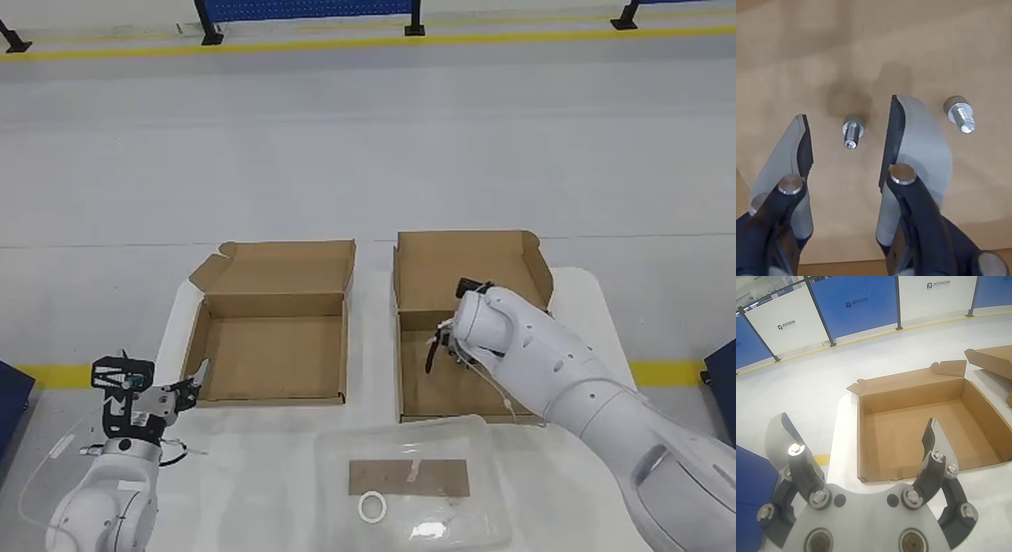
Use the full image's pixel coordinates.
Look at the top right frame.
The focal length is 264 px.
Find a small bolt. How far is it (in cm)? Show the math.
Location: (854, 131)
Opposite edges: (851, 149), (855, 115)
Size in pixels = sqrt((855 - 851)^2 + (149 - 115)^2) = 34 px
True size ≈ 1.9 cm
Depth = focal length * true size / size in pixels = 264 * 1.9 / 34 = 14.8 cm
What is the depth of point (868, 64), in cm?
13.3
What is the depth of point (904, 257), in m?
0.072
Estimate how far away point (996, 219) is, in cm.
17.1
